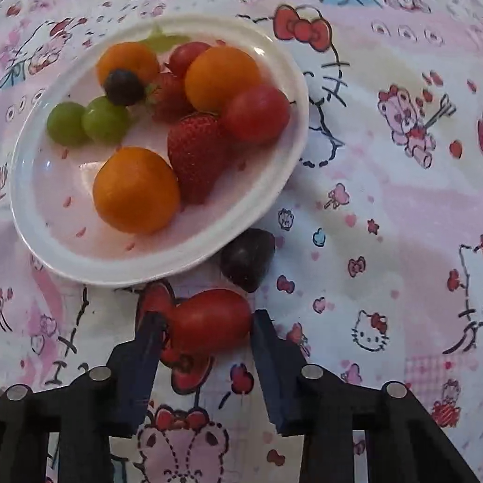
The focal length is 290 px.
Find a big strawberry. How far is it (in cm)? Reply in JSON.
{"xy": [198, 157], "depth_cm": 13.5}
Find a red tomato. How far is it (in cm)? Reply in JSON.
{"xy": [210, 320], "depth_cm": 11.4}
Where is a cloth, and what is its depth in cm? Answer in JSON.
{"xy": [428, 197], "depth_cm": 10.9}
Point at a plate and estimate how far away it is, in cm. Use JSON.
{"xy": [31, 197], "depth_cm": 16.7}
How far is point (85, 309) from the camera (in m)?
0.155
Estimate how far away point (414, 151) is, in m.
0.118
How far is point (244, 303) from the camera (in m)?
0.120
